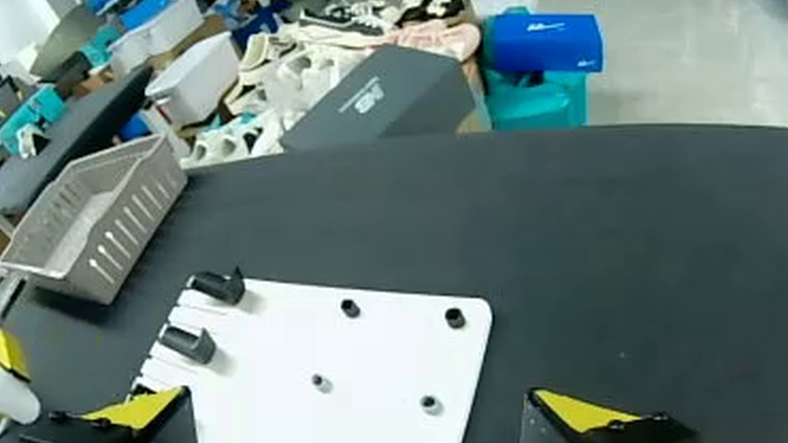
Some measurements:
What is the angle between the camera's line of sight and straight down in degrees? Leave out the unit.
47
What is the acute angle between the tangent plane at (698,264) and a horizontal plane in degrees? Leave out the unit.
0
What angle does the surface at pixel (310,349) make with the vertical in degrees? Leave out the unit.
89
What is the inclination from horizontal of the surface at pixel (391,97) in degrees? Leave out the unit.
6
